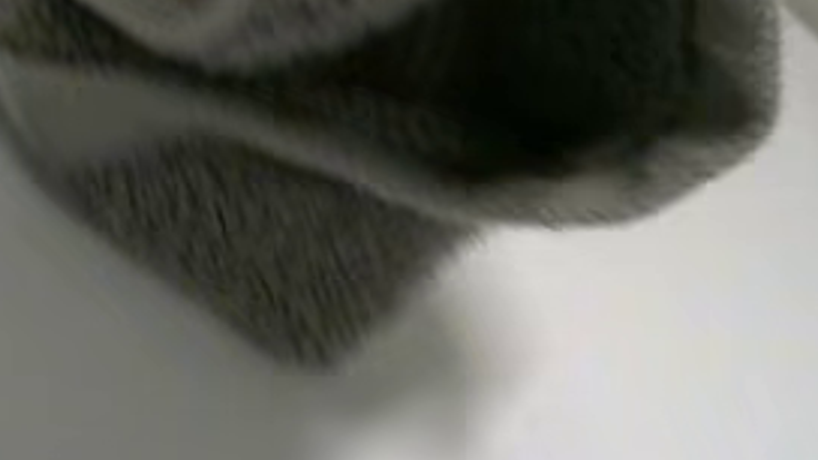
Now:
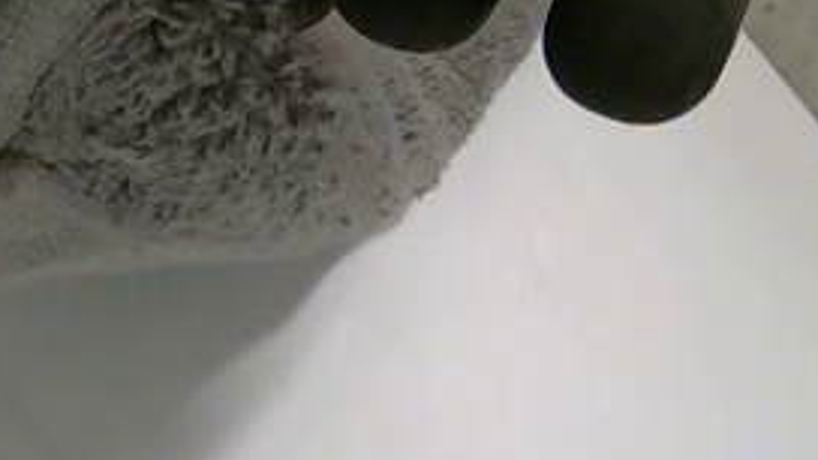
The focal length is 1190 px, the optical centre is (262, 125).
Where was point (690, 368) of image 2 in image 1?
out of view
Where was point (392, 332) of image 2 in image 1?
out of view
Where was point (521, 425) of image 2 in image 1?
out of view
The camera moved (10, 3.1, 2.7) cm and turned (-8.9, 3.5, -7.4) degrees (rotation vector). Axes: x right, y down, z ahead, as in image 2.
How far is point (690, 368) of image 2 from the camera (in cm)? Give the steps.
In image 1: out of view, so can't triangulate
Depth ≈ 35.7 cm
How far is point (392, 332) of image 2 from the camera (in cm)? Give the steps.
In image 1: out of view, so can't triangulate
Depth ≈ 26.6 cm
